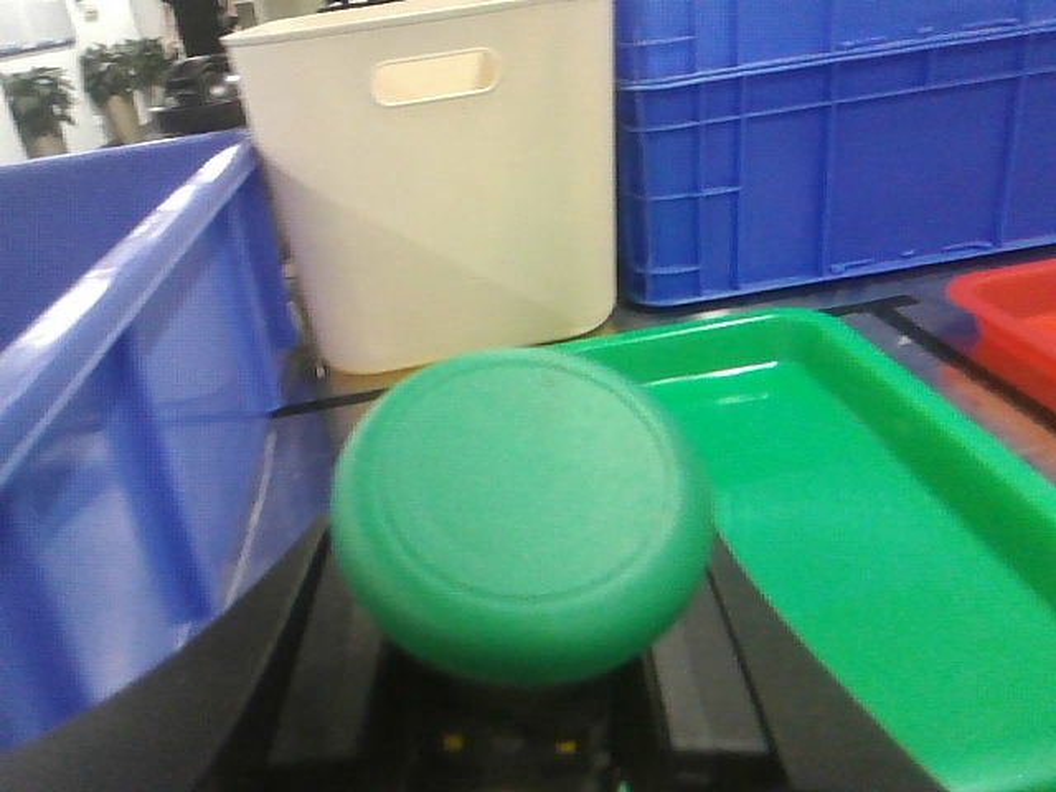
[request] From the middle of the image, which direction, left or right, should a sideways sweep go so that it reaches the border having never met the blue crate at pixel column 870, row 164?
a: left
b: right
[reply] a
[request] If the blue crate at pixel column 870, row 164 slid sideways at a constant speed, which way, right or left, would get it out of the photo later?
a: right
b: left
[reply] b
